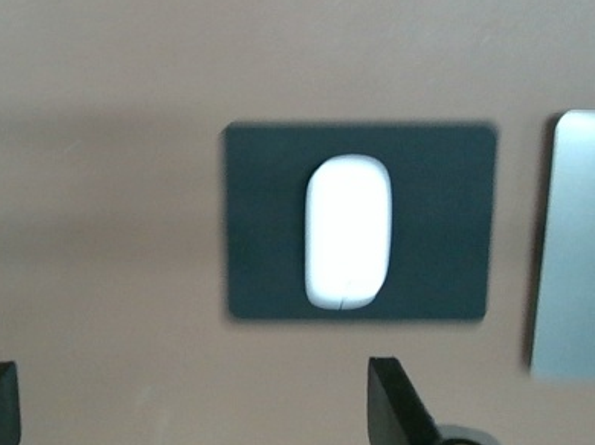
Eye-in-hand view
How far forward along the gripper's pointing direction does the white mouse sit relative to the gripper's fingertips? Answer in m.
about 0.277 metres

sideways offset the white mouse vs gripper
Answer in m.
right 0.095 metres

